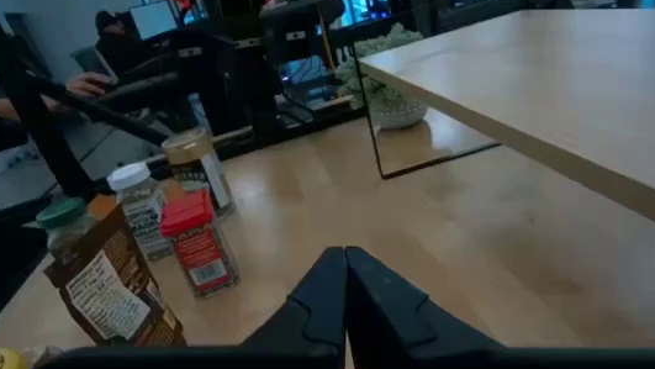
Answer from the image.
How far would I have to move to get from point (x=1, y=241) to point (x=574, y=243) in a straight line (meters)? -> 0.920
Give me the depth of point (x=1, y=241). Measure in meters. -> 0.727
Tell me the distance between point (x=3, y=3) and point (x=433, y=252). Measure in meters. -> 3.864
Can you tell how far point (x=216, y=5) is from the camera (meters)? -> 0.525
